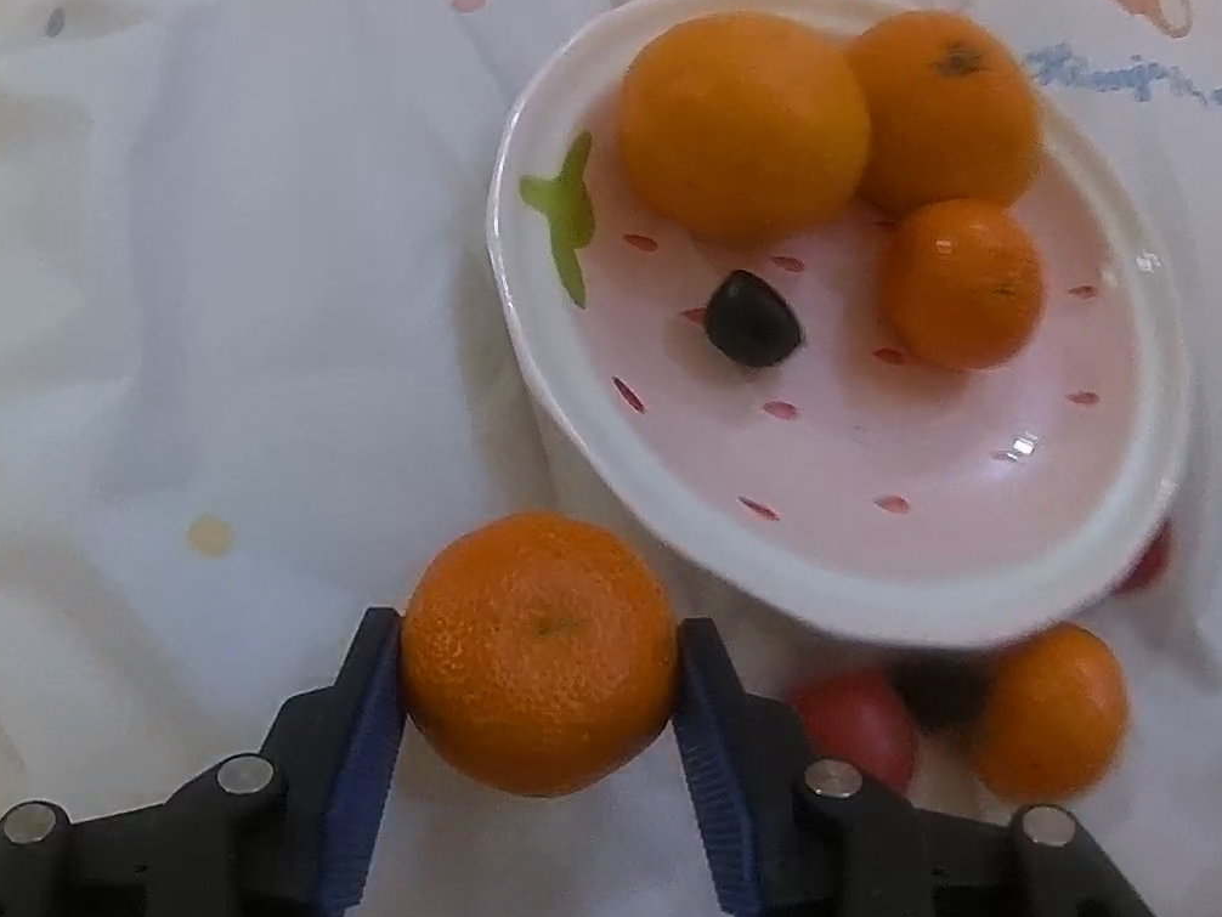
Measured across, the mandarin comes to 0.041 metres.
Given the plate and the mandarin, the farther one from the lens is the plate.
